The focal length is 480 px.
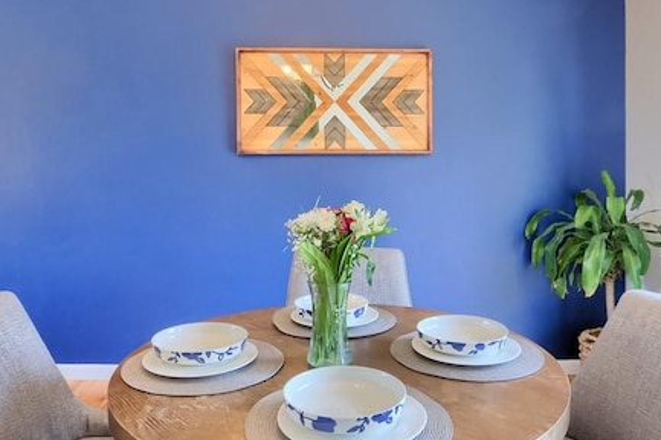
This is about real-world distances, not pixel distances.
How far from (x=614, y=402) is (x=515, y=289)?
1.61 metres

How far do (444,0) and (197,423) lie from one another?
249 centimetres

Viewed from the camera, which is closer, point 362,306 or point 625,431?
point 625,431

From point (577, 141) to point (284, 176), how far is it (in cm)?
167

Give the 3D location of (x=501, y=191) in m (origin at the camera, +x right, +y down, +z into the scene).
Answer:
(0.96, -0.17, 2.75)

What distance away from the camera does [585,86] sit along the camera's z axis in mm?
2704

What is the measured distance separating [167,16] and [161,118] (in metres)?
0.57

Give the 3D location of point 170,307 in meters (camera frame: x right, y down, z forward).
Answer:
(-0.91, 0.49, 2.77)

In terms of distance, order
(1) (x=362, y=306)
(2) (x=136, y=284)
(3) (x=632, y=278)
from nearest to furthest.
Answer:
(1) (x=362, y=306) < (3) (x=632, y=278) < (2) (x=136, y=284)

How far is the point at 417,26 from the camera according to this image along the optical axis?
2.63m

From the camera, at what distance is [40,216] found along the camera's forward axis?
2691 millimetres

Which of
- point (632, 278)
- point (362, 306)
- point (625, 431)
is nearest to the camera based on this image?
point (625, 431)

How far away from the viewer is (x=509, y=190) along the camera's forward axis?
275cm

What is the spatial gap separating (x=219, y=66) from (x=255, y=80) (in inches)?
9.1

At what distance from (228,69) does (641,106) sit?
2.23 m

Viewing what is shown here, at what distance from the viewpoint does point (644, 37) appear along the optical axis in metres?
2.52

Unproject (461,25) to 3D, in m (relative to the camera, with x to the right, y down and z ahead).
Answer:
(0.73, -1.09, 2.64)

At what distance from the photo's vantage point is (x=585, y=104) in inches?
107

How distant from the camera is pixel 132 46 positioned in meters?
2.59

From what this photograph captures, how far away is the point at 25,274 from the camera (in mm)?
2724

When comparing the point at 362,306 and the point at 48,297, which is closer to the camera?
the point at 362,306

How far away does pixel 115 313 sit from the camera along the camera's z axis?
277 centimetres
